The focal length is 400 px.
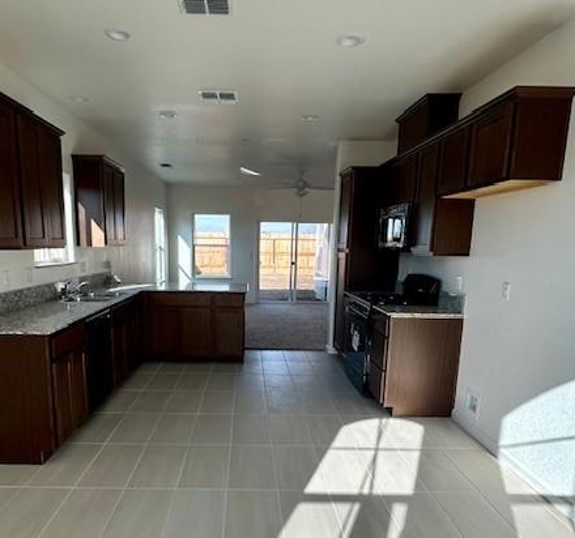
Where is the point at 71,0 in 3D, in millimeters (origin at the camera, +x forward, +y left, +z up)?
(2160, 1173, 1436)

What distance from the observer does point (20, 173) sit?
104 inches

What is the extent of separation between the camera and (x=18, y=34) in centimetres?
250

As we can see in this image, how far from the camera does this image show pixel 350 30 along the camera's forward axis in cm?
258

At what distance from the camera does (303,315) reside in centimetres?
822

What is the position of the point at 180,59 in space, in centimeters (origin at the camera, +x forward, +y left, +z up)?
(291, 78, 148)

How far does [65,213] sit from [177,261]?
5.33 m

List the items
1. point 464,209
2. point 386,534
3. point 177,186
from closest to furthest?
point 386,534 → point 464,209 → point 177,186

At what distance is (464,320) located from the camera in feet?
11.3

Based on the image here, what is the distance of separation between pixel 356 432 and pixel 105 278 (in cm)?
348

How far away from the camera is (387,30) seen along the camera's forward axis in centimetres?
259

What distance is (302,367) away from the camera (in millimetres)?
4783

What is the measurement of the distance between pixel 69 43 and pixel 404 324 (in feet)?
10.5

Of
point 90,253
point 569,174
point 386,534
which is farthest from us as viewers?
point 90,253

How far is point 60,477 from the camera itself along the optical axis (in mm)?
2303

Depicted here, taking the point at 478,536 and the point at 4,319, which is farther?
the point at 4,319

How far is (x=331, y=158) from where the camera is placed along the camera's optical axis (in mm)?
6275

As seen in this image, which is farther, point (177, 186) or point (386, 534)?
point (177, 186)

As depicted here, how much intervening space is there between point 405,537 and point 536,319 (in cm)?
153

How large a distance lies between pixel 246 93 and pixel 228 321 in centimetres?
250

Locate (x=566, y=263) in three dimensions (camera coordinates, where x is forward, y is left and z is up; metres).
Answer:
(2.41, -1.54, 0.02)

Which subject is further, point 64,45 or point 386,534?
point 64,45

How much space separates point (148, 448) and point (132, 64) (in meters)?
2.81
